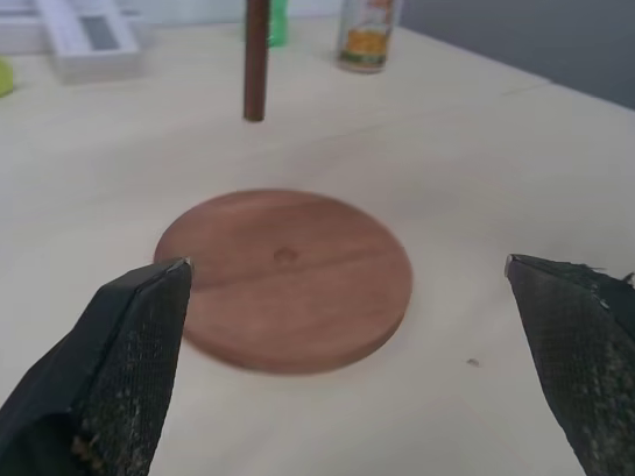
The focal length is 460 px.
How much extra depth does the surface at x=192, y=238 have over the surface at x=170, y=265?

16.2 centimetres

Give me the range from the camera to the surface at x=593, y=381.

7.3 centimetres

How far from the camera would you say the surface at x=234, y=204 is?

28.4 centimetres

The surface at x=290, y=231 is how far from the camera?

26.8 centimetres

distance camera the surface at x=365, y=224

28.5 centimetres

the camera and the surface at x=258, y=324 less than 50 centimetres apart?

yes

dist the surface at x=258, y=324 to the surface at x=170, y=265?

12.2 centimetres

